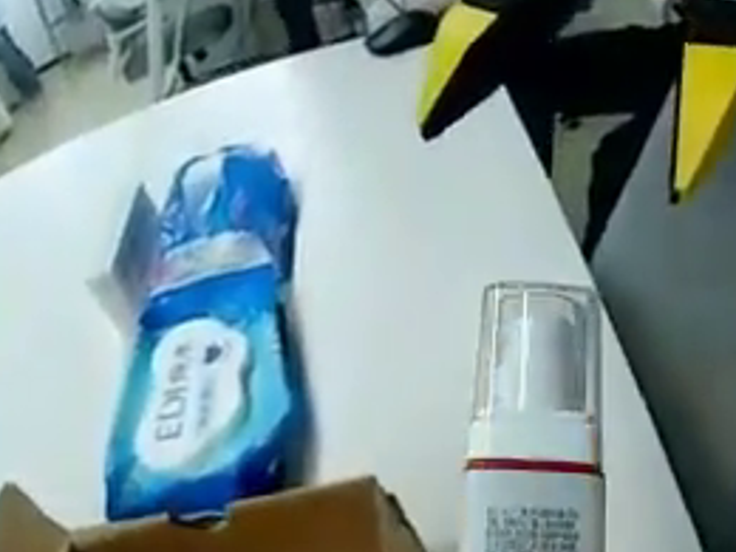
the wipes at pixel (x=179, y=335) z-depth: 38.5 cm
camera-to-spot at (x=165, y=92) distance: 214.4 cm
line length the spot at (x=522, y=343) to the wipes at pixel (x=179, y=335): 30.9 cm
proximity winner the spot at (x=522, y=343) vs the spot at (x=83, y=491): The spot at (x=522, y=343)
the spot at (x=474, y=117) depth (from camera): 54.3 cm
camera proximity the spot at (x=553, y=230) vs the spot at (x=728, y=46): The spot at (x=728, y=46)
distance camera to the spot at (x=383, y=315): 39.2 cm
